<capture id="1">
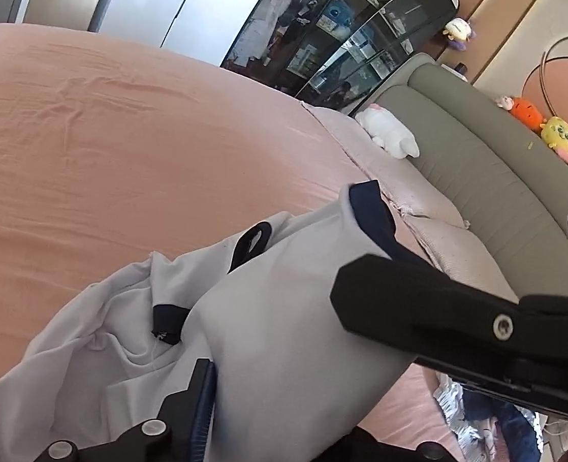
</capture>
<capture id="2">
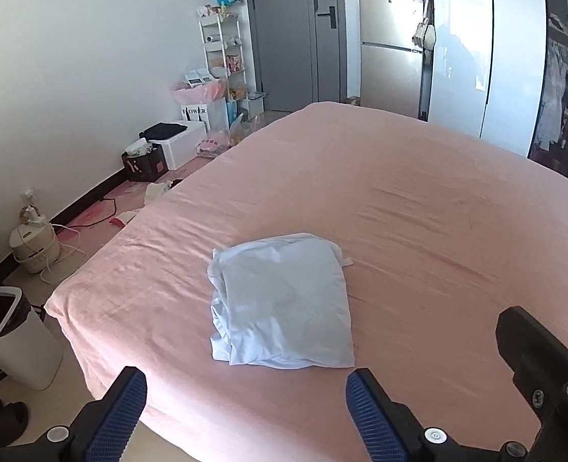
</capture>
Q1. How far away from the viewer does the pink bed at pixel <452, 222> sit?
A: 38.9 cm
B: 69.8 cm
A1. B

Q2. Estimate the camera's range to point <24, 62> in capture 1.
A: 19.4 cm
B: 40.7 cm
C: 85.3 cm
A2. B

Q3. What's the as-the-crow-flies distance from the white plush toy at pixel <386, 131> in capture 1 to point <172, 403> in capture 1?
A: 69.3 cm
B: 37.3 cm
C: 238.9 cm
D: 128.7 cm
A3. D

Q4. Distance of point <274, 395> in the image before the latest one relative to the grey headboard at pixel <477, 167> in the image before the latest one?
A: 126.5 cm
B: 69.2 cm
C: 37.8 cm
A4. A

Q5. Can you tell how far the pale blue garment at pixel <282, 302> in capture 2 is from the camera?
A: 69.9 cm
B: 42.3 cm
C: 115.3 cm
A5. B

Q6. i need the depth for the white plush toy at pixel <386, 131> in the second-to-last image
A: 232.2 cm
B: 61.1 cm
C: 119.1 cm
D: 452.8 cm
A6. C

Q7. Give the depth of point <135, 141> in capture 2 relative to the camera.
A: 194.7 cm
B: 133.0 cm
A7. A

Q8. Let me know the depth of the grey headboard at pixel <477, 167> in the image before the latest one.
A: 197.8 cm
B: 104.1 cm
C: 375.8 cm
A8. B

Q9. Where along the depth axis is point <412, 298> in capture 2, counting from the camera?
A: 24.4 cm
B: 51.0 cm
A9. B

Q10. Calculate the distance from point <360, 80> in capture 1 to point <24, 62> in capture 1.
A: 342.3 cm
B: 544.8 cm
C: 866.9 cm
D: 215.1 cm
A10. D

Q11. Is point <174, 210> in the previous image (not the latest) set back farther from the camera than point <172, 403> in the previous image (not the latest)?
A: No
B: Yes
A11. B

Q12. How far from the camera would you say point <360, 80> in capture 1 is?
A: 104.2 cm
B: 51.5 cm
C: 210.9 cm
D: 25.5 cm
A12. C

